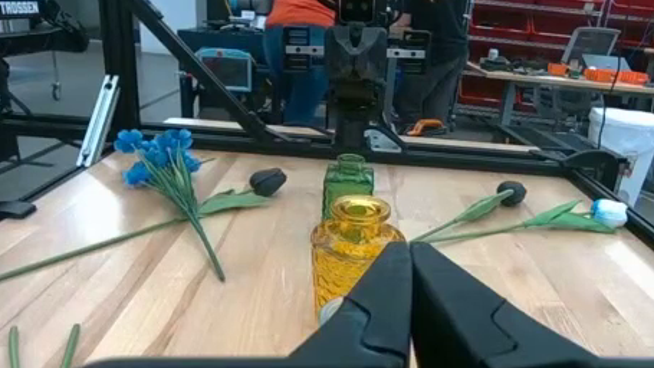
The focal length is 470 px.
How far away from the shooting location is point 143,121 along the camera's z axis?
0.82 m

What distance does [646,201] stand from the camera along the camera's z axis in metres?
2.98

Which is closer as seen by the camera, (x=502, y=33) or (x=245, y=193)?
(x=245, y=193)

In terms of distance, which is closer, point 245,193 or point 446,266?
point 446,266

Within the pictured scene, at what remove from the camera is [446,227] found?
544 mm

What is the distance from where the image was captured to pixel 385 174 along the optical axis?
0.71 meters

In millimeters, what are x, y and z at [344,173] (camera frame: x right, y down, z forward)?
(19, -11, 482)

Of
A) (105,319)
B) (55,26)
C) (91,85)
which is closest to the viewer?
(105,319)

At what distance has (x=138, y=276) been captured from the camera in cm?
42.3

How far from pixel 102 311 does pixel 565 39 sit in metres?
4.39

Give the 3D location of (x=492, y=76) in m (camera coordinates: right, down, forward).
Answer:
(1.074, -0.695, 2.922)

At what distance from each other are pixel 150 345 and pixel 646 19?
4885mm

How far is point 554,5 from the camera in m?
3.93

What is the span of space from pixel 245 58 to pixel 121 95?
6.511 ft

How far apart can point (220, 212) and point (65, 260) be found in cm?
16.5

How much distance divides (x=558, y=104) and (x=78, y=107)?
361.7 centimetres

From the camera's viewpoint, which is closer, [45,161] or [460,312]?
[460,312]

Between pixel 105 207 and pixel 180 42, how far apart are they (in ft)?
0.96

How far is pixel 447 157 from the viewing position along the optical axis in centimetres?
75.6

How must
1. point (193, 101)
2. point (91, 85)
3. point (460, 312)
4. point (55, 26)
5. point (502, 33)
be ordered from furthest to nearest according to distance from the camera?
point (91, 85), point (502, 33), point (193, 101), point (55, 26), point (460, 312)

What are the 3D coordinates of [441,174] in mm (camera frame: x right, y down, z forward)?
(182, -15, 721)

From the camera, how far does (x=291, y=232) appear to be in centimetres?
51.5

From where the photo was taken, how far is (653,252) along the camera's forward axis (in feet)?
1.66
